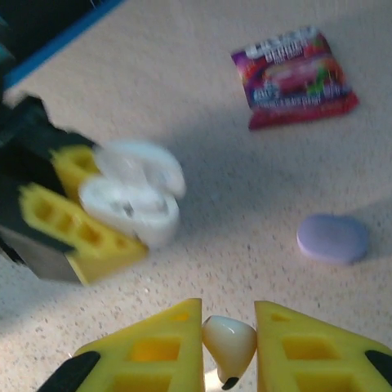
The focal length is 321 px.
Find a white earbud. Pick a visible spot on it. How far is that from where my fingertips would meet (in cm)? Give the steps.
Where the fingertips would meet: at (230, 318), depth ≈ 9.3 cm
White earbud: at (229, 345), depth ≈ 8.4 cm
Ahead = object depth − fingertip depth = 8.4 − 9.3 = -0.9 cm
Right of the fingertips ≈ 0.0 cm
Down from the fingertips ≈ 0.4 cm
Distance = √(ahead² + right² + down²) = √((-0.9)² + 0.0² + 0.4²) = 1.0 cm
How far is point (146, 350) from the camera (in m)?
0.072
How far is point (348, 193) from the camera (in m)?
0.321
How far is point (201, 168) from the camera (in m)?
0.376
